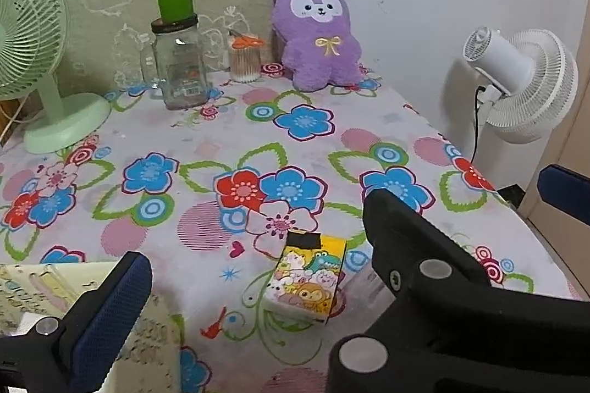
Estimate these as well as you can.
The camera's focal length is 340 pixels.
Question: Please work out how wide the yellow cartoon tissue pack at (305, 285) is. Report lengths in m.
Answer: About 0.051 m

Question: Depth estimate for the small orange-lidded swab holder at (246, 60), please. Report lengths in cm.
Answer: About 56.1 cm

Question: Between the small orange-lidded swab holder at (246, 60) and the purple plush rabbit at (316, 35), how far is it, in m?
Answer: About 0.128 m

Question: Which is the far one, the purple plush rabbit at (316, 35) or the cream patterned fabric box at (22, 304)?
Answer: The purple plush rabbit

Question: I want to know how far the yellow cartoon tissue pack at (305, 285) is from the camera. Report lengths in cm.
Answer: About 24.1 cm

